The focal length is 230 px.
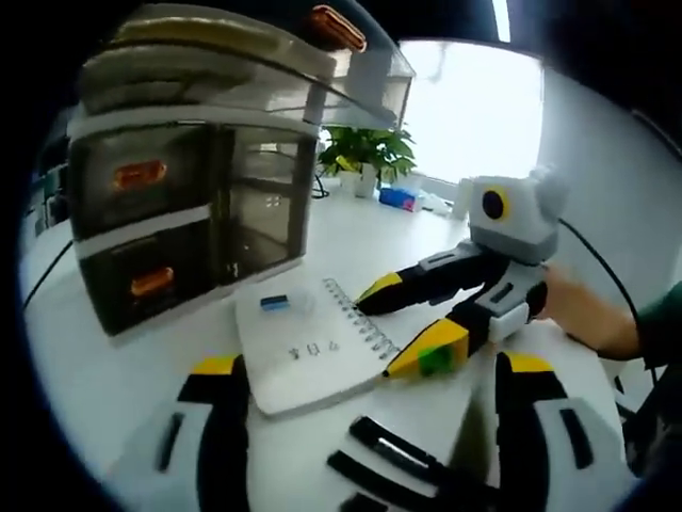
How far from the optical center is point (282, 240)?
0.700 ft

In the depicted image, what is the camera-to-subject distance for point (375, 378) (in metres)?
0.119

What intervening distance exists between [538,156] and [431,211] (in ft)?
5.511

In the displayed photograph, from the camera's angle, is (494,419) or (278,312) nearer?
(494,419)

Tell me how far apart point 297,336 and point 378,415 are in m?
0.070

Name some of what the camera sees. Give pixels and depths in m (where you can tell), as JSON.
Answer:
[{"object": "white spiral notebook", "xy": [309, 357], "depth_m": 0.121}, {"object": "potted plant", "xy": [368, 155], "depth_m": 0.689}, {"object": "white desk", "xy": [96, 363]}, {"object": "blue box", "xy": [400, 197], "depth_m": 0.733}]

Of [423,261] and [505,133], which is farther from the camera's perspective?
[505,133]

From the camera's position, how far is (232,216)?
0.500ft

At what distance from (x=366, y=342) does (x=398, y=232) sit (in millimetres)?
341

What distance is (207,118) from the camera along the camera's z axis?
0.098m

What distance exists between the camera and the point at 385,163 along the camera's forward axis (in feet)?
2.346

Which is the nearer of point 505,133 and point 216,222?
point 216,222

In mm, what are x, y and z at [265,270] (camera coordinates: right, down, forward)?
(-95, 7, 203)

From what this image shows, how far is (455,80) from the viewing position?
1.577m

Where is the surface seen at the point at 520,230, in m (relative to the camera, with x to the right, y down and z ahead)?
(0.113, -0.023, 0.132)

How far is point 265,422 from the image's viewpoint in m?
0.083

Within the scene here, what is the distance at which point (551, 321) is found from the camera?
221 mm

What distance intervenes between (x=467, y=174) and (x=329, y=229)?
2049 mm
